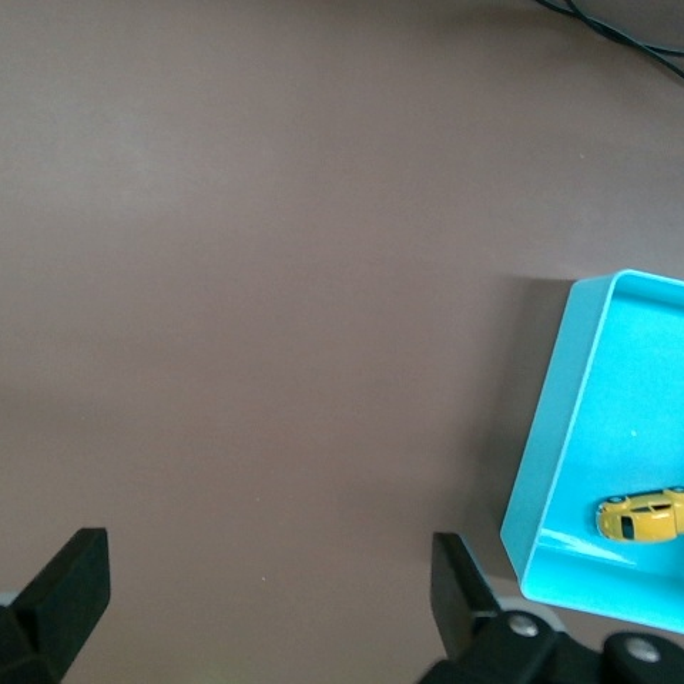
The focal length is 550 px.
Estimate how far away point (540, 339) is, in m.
0.59
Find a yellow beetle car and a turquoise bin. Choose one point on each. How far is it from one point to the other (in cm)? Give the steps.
Yellow beetle car: pixel (649, 517), depth ≈ 57.8 cm
Turquoise bin: pixel (560, 429), depth ≈ 49.0 cm
Difference in the image plane ≈ 17.3 cm
Depth difference = 57.8 − 49.0 = 8.8 cm
Distance = √(difference in the image plane² + depth difference²) = √(17.3² + 8.8²) = 19.4 cm
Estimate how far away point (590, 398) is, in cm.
59.3
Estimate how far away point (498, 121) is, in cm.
56.5
